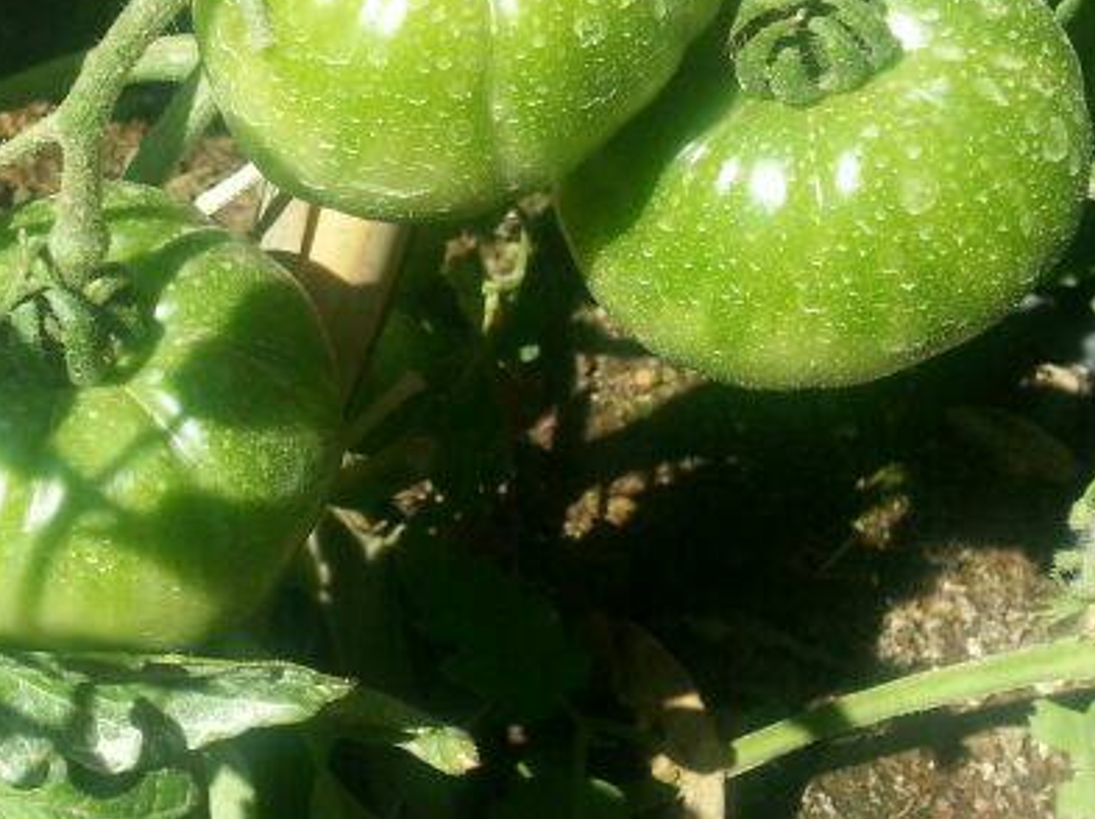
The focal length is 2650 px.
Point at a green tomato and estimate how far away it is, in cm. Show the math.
Pixel: (848, 185)
Opposite edges: (619, 324), (1071, 51)
Apparent size = √((1071 − 619)² + (324 − 51)²) = 528 px
Real size ≈ 6.7 cm
Distance from the camera = focal length × real size / apparent size = 2650 × 6.7 / 528 = 33.6 cm
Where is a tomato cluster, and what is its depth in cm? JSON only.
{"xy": [452, 143], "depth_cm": 32.7}
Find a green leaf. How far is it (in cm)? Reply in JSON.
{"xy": [90, 706], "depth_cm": 37.6}
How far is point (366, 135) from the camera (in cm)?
32.7
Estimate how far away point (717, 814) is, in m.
0.525
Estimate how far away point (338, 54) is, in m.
0.323
